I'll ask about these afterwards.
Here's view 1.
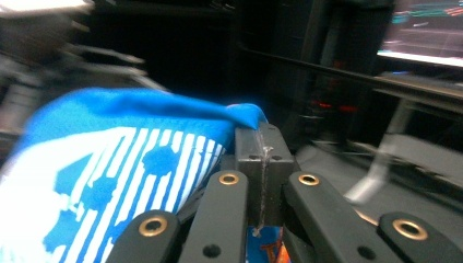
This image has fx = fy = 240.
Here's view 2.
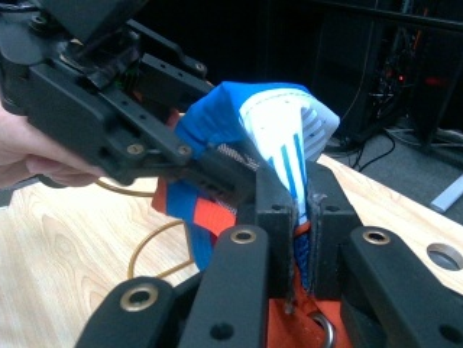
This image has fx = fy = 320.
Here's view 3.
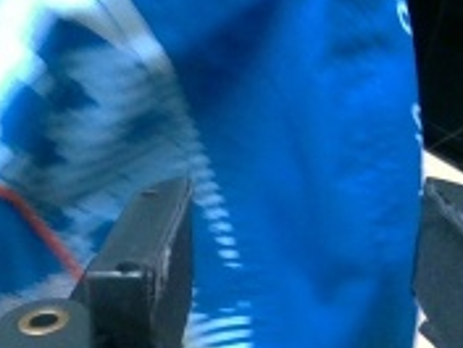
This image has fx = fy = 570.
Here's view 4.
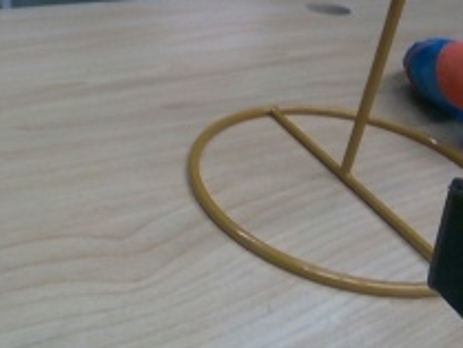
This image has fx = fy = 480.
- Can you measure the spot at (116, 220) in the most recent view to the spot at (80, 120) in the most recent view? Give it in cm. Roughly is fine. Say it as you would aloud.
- ten centimetres
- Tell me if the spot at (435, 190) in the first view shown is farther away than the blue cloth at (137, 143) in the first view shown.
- yes
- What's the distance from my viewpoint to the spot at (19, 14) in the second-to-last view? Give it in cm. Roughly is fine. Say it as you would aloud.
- thirteen centimetres
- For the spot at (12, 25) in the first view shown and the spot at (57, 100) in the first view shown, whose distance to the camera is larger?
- the spot at (57, 100) in the first view shown
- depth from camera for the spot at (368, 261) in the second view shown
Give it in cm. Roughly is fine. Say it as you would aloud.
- six centimetres
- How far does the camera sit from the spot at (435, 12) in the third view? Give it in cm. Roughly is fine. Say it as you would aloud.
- one hundred forty-six centimetres
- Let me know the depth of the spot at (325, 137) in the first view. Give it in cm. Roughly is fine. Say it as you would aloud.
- two hundred seventeen centimetres
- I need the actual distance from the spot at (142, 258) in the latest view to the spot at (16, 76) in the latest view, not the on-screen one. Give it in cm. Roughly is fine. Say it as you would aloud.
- twenty centimetres
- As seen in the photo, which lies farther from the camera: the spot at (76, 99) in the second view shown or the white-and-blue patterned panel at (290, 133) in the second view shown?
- the spot at (76, 99) in the second view shown
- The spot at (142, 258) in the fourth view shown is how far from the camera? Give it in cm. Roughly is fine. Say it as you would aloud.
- nineteen centimetres
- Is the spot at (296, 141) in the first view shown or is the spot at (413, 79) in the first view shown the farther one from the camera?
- the spot at (296, 141) in the first view shown
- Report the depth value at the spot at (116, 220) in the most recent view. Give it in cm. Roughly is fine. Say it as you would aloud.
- twenty-one centimetres
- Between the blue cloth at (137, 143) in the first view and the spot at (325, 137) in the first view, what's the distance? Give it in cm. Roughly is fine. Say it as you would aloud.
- two hundred twenty-six centimetres
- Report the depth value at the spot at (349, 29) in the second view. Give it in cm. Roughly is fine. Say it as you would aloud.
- one hundred thirty-three centimetres
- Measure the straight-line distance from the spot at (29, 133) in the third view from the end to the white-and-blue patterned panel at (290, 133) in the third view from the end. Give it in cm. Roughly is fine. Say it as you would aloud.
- twelve centimetres
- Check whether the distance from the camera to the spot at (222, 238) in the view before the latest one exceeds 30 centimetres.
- no
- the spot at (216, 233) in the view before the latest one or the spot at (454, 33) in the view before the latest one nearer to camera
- the spot at (216, 233) in the view before the latest one
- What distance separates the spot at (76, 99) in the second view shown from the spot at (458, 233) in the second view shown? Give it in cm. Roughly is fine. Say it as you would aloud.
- fifty-three centimetres
